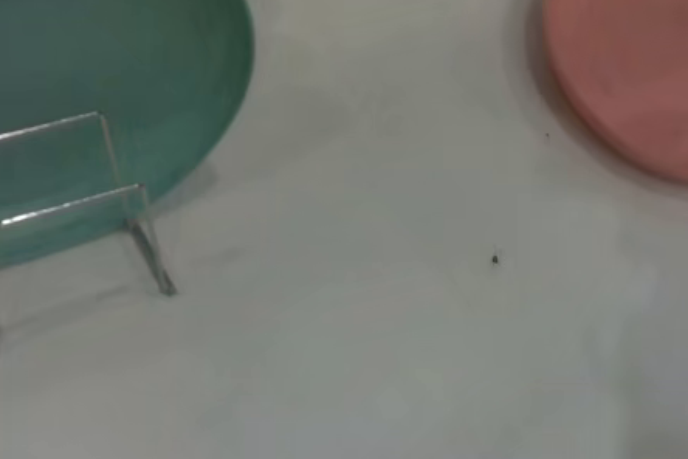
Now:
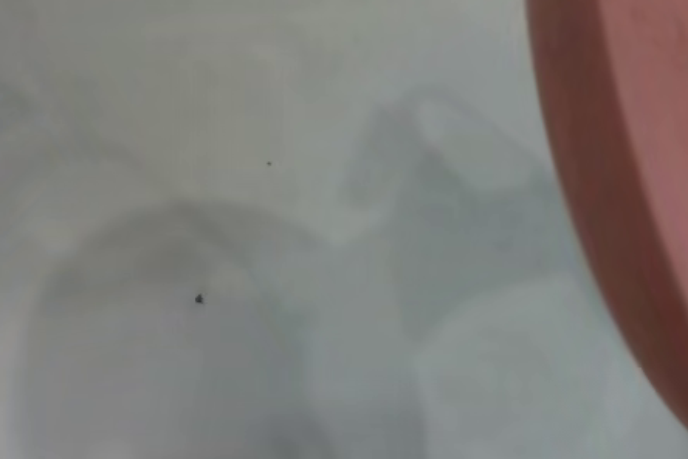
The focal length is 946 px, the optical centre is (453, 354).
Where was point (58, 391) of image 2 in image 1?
[386, 347]
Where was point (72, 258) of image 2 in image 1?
[388, 238]
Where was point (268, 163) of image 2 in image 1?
[544, 138]
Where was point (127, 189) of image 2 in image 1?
[427, 177]
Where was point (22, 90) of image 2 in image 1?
[339, 107]
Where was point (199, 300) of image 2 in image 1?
[492, 264]
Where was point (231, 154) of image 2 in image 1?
[511, 135]
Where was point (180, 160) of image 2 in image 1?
[468, 147]
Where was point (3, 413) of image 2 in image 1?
[347, 366]
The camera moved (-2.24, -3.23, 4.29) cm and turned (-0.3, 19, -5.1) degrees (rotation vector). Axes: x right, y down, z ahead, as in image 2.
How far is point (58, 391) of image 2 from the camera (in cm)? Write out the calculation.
Match in image 1: (386, 347)
Lens distortion: small
With the camera's turn undone = (386, 347) rotated by (0.3, -19, 5.1) degrees = (52, 320)
Disparity in y = 320 − 391 = -71 px
Pixels from centre = 320 − 354 = -34 px
Depth = (focal length × move down − pixels from centre × move ahead) / disparity = (946 × (-3.23) − (-34) × 4.29) / (-71) = (-3055.58 − (-145.86)) / (-71) = -2909.72 / (-71) = 41.0 cm
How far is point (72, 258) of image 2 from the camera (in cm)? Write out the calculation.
Match in image 1: (388, 238)
Lens distortion: small
With the camera's turn undone = (388, 238) rotated by (0.3, -19, 5.1) degrees = (65, 203)
Disparity in y = 203 − 258 = -55 px
Pixels from centre = 203 − 354 = -151 px
Depth = (focal length × move down − pixels from centre × move ahead) / disparity = (946 × (-3.23) − (-151) × 4.29) / (-55) = (-3055.58 − (-647.79)) / (-55) = -2407.79 / (-55) = 43.8 cm
